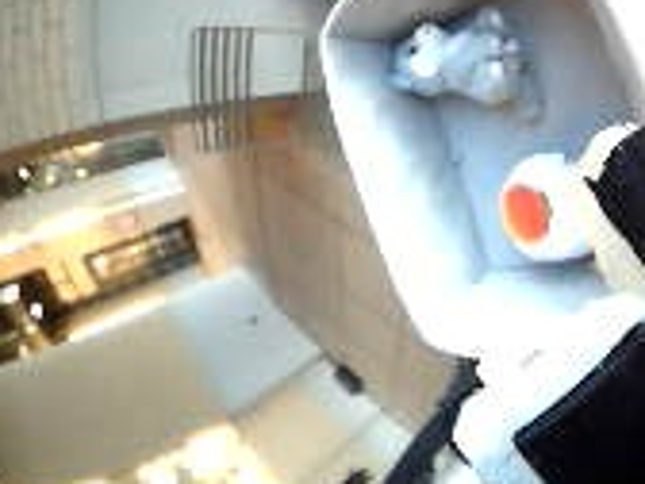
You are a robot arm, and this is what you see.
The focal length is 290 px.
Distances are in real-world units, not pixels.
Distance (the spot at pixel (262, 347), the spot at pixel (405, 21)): 388 centimetres
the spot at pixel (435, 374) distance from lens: 201 centimetres
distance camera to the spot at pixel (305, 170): 213 centimetres
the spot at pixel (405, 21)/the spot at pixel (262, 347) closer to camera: the spot at pixel (405, 21)
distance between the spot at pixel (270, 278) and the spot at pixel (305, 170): 201 centimetres
